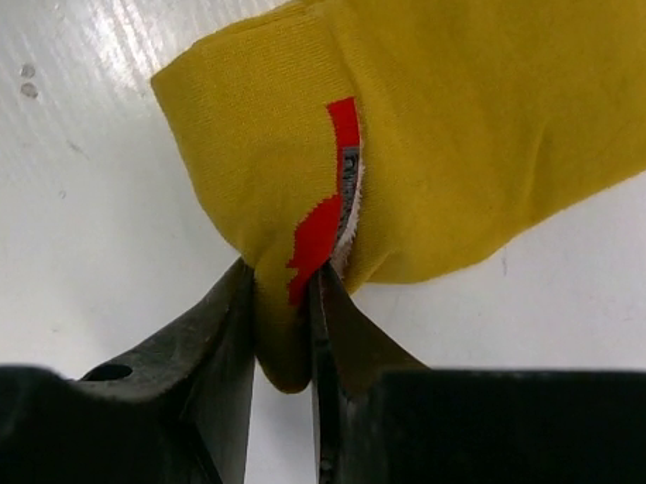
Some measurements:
In this image, which is closer: the spot at <106, 257> or the spot at <260, 112>?
The spot at <260, 112>

What's the distance from my viewpoint to the spot at <529, 292> (inches)?
6.8 inches

Work out how far the spot at <62, 79> is from the camera's viewpoint. Use inches.
5.8 inches

How far does the camera sit from the spot at <576, 119> (inches)?
5.9 inches

Tell me the distance between the camera and the spot at <140, 277>. Use inches.
6.5 inches

Need depth of the spot at <629, 146> from the camera. Use inches.
6.0 inches

